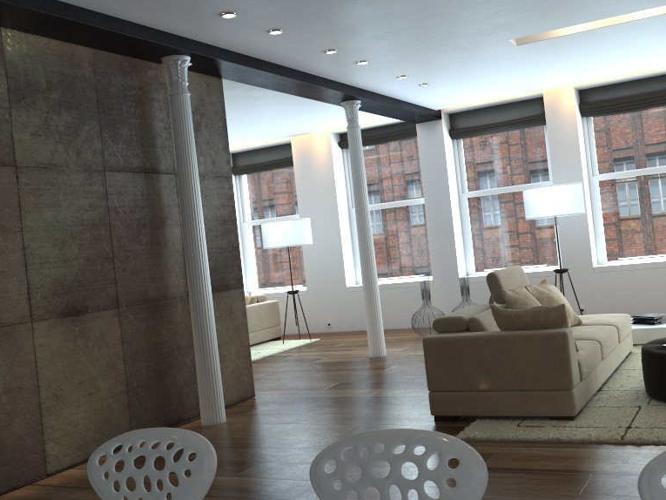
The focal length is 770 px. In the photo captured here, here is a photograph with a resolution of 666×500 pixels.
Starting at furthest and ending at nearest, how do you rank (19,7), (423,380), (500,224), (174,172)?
(500,224) → (423,380) → (174,172) → (19,7)

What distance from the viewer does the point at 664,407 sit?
488 cm

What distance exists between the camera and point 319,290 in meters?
11.8

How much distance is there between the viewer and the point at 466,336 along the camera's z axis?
16.9 ft

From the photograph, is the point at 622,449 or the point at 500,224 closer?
the point at 622,449

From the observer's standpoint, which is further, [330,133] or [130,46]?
[330,133]

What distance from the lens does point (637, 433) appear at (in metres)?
4.39

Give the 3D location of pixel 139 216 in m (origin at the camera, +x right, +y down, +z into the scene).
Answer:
(-1.48, -0.26, 5.99)

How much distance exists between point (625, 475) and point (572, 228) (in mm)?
6469

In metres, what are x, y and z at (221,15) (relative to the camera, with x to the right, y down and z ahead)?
(-0.79, -1.66, 5.49)

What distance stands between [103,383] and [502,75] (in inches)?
215

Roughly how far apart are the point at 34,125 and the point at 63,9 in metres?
0.80

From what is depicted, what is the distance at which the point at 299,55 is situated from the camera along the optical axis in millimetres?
6830

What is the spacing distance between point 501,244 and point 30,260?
705 centimetres

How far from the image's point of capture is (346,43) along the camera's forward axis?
6594 mm

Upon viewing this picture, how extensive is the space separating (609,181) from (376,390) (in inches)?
198

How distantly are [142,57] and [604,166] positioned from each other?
640 cm

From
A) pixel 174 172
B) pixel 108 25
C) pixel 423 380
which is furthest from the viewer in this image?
pixel 423 380

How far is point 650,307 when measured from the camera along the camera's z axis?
944 centimetres

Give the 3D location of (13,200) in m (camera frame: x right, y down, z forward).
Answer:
(-2.03, -0.31, 5.03)

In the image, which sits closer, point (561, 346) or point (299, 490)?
point (299, 490)

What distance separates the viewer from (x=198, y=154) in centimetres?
667

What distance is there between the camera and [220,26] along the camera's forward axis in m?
5.77
